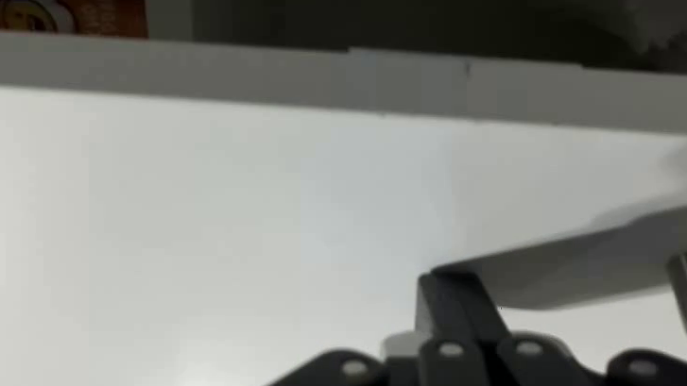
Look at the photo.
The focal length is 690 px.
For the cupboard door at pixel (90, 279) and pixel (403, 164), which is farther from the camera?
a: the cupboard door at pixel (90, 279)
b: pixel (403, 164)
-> a
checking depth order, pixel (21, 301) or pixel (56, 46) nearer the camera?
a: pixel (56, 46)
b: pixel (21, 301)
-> a
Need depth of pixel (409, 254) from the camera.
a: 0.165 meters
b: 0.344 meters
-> a
